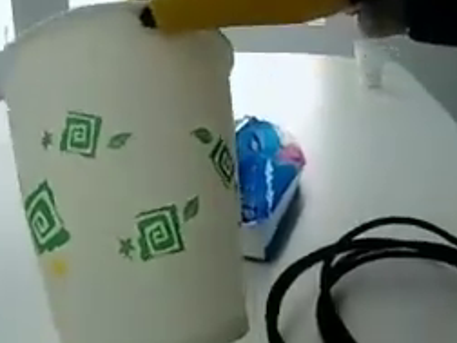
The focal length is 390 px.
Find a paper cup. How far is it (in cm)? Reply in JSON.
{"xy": [118, 106], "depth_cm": 7.6}
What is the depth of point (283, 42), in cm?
200.5
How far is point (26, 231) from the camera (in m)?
0.28
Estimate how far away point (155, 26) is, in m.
0.08
